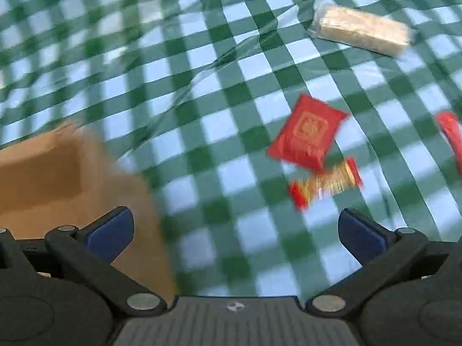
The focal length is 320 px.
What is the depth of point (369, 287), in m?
0.063
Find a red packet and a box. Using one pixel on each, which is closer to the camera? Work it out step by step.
Red packet: pixel (304, 140), depth ≈ 30.2 cm
Box: pixel (55, 178), depth ≈ 24.3 cm
Depths: 24.3 < 30.2
Answer: box
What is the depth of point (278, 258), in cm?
26.0
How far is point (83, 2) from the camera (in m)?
0.396
